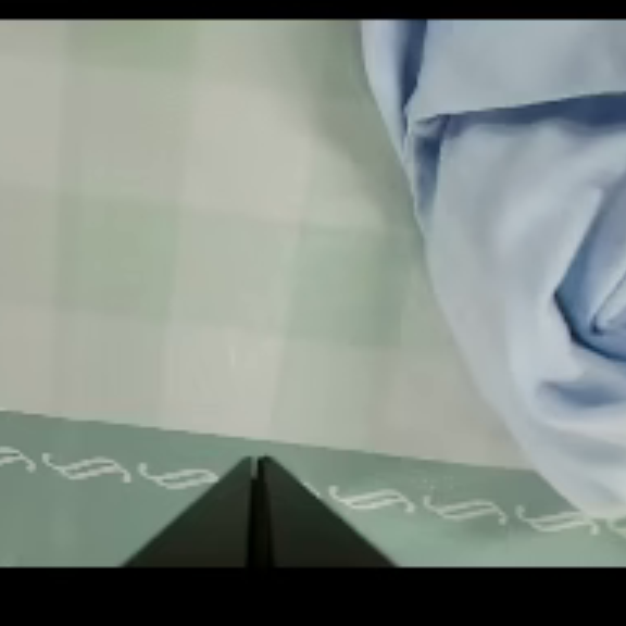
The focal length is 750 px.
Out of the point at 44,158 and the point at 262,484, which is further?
the point at 44,158

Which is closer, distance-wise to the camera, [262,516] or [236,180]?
[262,516]

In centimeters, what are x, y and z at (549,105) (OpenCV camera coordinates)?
(7.7, -6.7, 25.4)

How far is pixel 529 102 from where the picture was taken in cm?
25.4

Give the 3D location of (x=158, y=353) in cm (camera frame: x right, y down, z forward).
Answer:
(-5.8, 1.5, 27.6)

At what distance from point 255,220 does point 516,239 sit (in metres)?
0.089

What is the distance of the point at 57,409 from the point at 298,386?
93 mm

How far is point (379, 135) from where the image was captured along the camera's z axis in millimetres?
261

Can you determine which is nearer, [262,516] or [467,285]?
[262,516]

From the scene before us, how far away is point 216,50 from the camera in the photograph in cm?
24.7

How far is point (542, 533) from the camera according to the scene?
313 millimetres

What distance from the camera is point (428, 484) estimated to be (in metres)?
0.302

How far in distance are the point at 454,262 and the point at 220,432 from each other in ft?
0.356

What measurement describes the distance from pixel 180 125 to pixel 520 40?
0.370ft

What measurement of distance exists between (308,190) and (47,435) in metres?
0.137

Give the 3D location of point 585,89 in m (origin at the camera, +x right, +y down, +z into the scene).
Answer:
(0.087, -0.072, 0.252)

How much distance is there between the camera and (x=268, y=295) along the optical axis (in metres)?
0.274

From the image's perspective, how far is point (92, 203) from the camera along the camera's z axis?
25.8 cm

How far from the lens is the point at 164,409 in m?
0.283

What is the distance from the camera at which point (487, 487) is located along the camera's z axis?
1.002ft

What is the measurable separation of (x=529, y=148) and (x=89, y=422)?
7.33 inches
